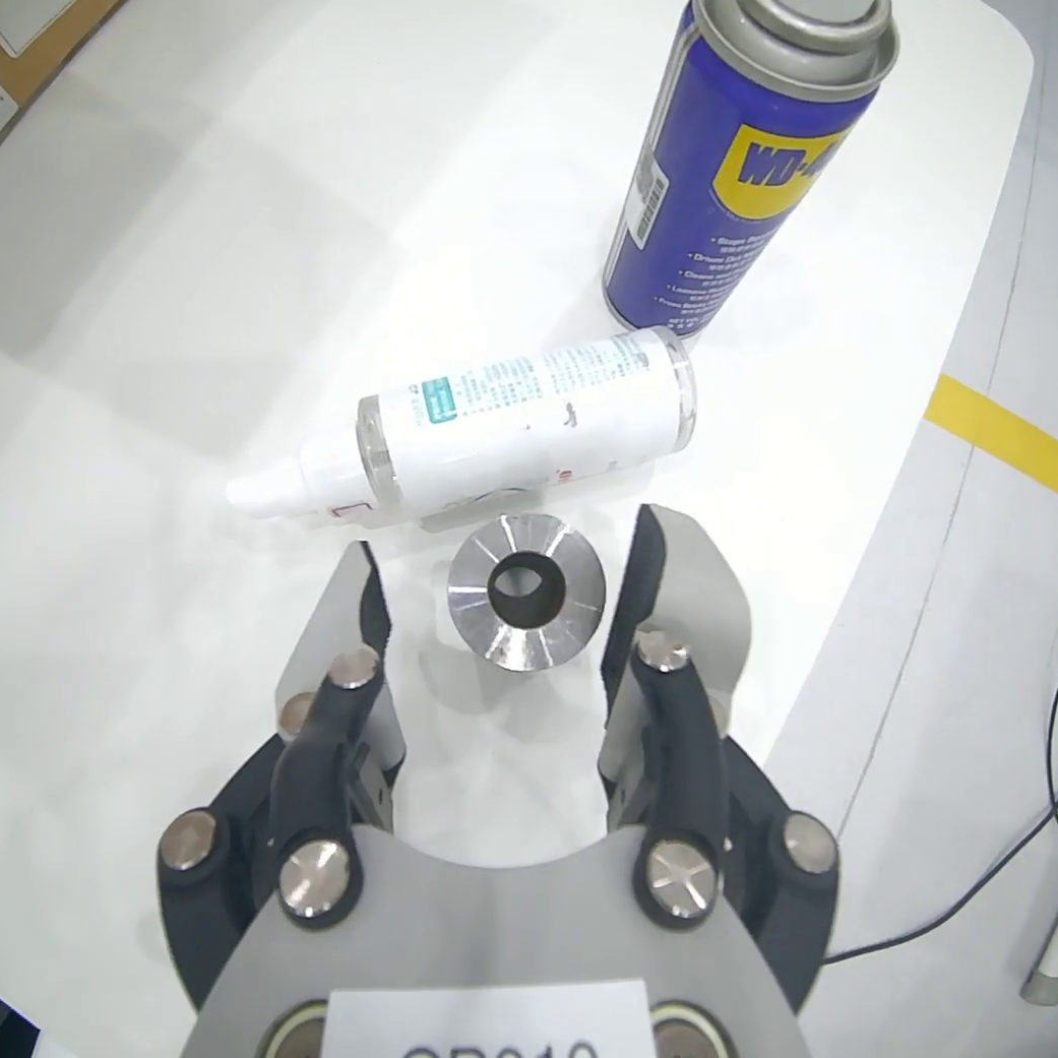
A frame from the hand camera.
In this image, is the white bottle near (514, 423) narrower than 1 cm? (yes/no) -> no
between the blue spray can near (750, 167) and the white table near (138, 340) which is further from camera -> the white table
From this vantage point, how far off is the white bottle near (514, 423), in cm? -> 13 cm
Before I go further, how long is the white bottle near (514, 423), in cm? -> 14 cm
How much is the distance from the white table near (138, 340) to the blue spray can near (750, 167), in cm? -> 20 cm
